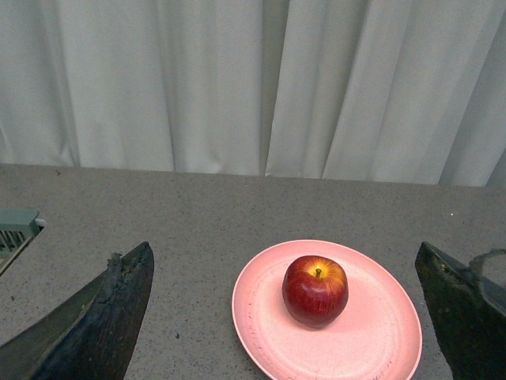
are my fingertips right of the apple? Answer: No.
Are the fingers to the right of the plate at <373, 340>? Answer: No.
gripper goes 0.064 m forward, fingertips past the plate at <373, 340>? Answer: No.
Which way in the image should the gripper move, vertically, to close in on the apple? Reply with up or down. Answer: Down.
